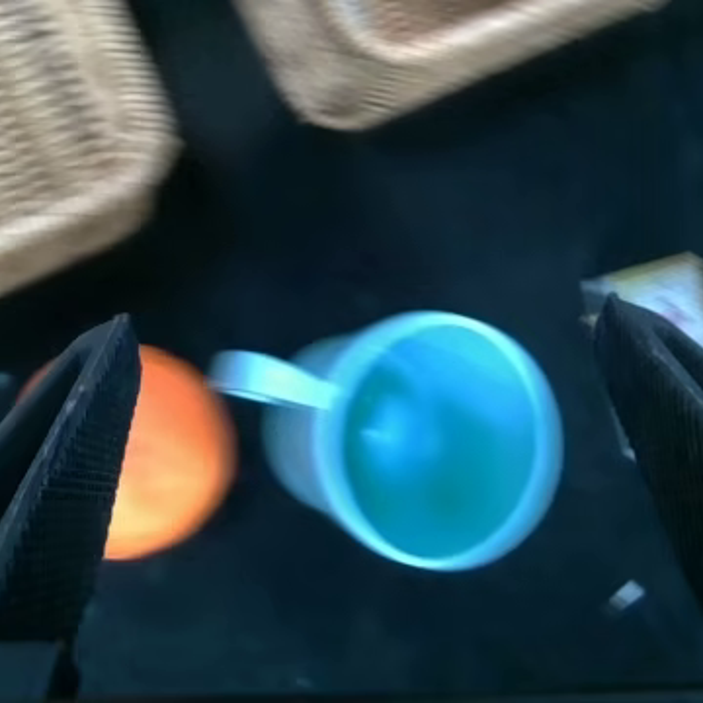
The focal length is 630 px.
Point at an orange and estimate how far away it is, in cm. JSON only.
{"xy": [178, 452], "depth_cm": 19.5}
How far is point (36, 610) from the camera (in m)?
0.078
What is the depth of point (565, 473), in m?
0.322
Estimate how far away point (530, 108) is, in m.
0.328
